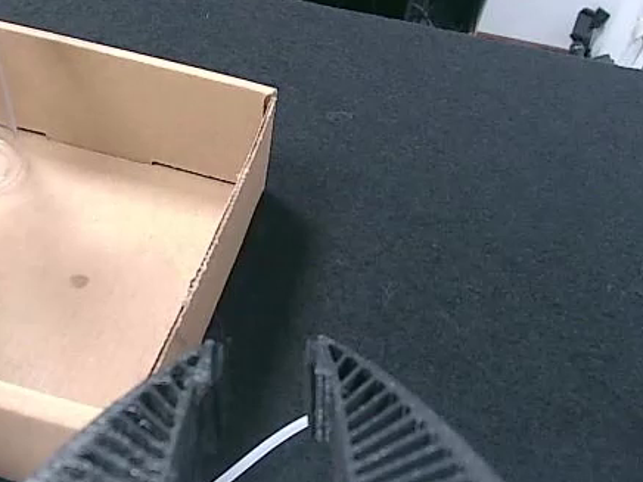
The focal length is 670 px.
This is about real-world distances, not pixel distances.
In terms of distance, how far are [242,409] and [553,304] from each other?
15.9cm

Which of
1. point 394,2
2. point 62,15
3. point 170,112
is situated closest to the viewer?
point 170,112

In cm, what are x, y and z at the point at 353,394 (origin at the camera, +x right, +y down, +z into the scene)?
(0.5, 2.6, 11.3)

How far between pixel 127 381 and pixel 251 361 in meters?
0.051

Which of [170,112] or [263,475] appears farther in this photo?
[170,112]

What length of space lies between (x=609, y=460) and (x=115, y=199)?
251 mm

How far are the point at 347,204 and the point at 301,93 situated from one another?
0.097 m

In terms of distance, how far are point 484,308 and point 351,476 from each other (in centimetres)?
23.6

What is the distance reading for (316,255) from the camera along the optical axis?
0.325m

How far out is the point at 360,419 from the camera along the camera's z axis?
0.106 metres

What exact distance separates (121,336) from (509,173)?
23.3 cm

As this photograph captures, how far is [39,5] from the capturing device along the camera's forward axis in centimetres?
44.4

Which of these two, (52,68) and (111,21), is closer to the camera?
(52,68)

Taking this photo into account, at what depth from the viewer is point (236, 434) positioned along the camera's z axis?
10.12 inches

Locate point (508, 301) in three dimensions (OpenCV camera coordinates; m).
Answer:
(0.088, 0.029, 0.322)

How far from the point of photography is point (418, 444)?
0.325 feet

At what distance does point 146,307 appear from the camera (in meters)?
0.294

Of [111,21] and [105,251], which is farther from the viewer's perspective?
[111,21]

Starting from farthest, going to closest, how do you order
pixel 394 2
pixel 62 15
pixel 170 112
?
pixel 394 2, pixel 62 15, pixel 170 112

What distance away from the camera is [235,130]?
330mm

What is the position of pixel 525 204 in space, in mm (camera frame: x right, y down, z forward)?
(111, -20, 372)

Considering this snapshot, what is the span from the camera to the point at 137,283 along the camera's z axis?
30.2 cm

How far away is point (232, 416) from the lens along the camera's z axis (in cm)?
26.2
